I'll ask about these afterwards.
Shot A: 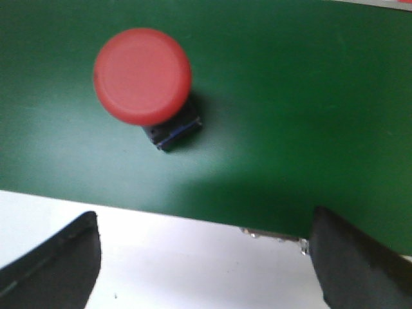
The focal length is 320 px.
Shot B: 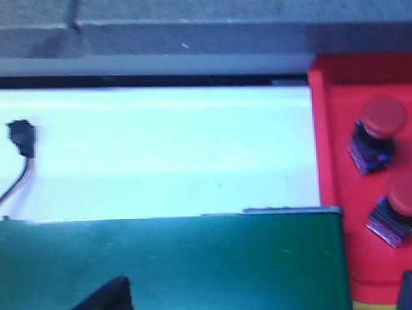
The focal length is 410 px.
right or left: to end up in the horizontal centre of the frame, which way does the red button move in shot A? Right
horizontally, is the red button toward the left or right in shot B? Right
